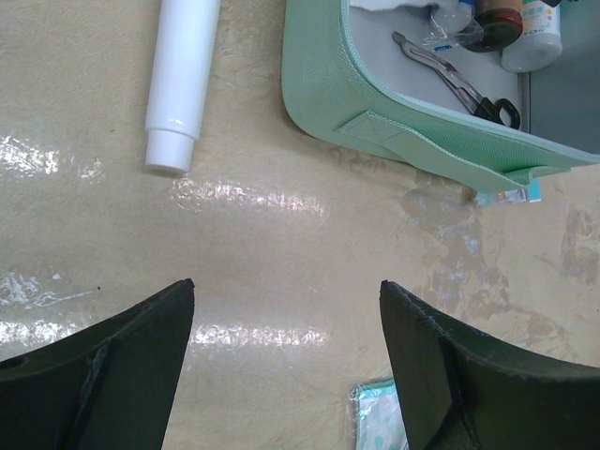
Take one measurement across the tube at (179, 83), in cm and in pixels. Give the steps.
Physical size: about 3.0 cm
Opposite edges: (151, 79), (206, 87)
Size in pixels = sqrt((206 - 151)^2 + (87 - 79)^2) = 56 px
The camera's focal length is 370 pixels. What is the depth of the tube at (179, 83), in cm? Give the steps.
Depth = focal length * physical size / size in pixels = 370 * 3.0 / 56 = 19.8 cm
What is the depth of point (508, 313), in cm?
36.2
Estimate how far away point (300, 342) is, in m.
0.270
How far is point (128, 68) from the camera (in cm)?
22.3
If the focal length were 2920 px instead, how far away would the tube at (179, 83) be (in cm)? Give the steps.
Depth = focal length * physical size / size in pixels = 2920 * 3.0 / 56 = 156.4 cm
